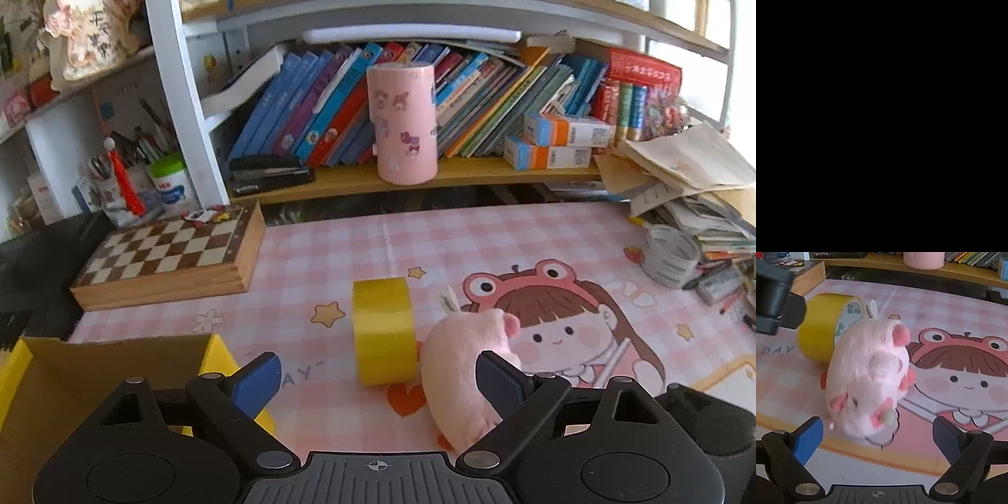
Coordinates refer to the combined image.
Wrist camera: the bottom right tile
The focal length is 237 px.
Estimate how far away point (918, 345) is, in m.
0.31
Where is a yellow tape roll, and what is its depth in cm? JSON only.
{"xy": [819, 329], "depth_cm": 22.8}
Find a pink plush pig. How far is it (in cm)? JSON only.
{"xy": [868, 379], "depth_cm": 18.5}
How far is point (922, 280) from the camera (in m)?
0.49
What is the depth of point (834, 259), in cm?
50.2
